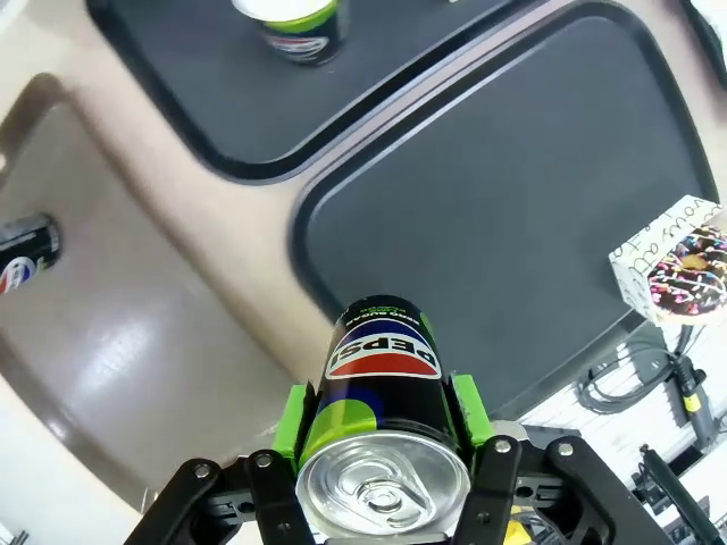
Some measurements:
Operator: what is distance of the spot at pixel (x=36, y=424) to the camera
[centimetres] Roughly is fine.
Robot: 36 cm.
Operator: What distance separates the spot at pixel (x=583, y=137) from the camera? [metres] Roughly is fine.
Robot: 0.27 m.
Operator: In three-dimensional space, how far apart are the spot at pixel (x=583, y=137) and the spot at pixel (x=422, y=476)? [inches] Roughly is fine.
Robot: 11 in.
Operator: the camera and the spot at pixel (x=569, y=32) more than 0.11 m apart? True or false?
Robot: True.
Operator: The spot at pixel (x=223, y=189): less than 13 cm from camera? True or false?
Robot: False.
